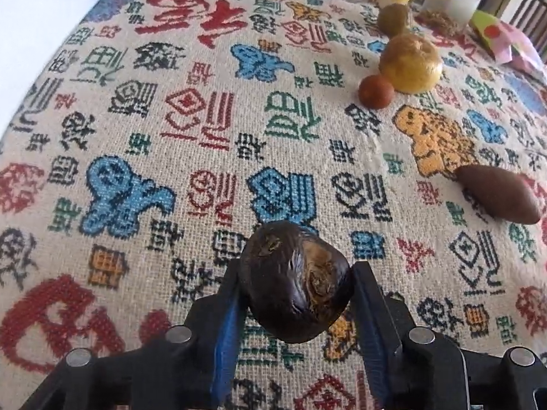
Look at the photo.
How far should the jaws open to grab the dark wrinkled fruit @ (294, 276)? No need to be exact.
Best guess: 4 cm.

